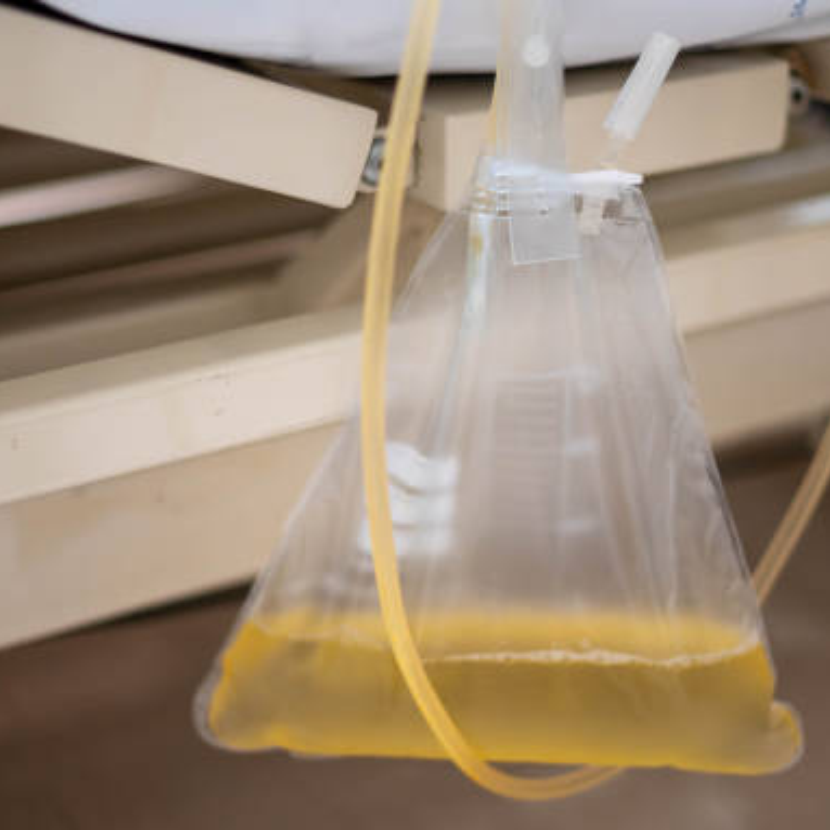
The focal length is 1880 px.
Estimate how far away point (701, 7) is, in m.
0.646
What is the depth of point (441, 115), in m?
0.662
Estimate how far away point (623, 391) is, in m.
0.643
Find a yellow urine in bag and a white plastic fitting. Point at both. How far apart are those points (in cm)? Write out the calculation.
Yellow urine in bag: at (510, 690), depth: about 65.0 cm
White plastic fitting: at (640, 89), depth: about 61.6 cm
Difference across the image: about 20.5 cm
Depth difference = 65.0 - 61.6 = 3.4 cm
Total distance = sqrt(difference across the image^2 + depth difference^2) = sqrt(20.5^2 + 3.4^2) = 20.8 cm
